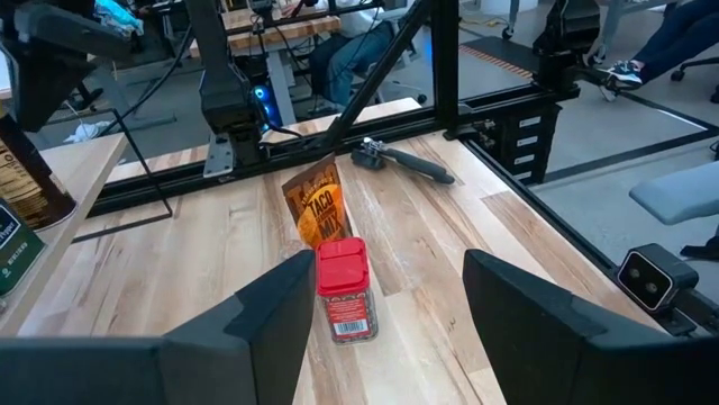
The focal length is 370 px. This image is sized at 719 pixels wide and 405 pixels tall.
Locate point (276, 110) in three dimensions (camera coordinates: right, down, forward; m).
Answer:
(-0.521, -0.581, 2.231)

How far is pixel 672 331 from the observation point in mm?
320

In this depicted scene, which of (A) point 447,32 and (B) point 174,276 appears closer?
(B) point 174,276

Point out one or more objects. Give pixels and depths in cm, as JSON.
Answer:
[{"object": "red paprika tin", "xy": [343, 288], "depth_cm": 31.2}, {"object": "table", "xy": [136, 270], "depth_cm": 48.6}, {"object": "taco packet", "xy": [316, 205], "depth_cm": 38.9}]

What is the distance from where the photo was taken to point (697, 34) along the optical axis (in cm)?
204.4

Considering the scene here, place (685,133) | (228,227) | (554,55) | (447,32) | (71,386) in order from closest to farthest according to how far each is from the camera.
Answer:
(71,386) → (228,227) → (447,32) → (554,55) → (685,133)

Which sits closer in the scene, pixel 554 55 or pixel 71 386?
pixel 71 386

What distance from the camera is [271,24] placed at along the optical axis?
6.301 feet

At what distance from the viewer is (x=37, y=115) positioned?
0.299m

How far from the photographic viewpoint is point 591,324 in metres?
0.063

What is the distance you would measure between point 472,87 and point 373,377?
9.371 feet

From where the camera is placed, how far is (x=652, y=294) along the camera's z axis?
1.069ft

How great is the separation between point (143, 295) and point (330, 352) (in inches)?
10.27

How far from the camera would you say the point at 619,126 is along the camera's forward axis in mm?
2122

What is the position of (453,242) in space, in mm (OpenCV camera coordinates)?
(112, 45, 448)

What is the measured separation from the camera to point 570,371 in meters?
0.061

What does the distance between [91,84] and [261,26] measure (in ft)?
9.504

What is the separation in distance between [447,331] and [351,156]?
1.245 ft
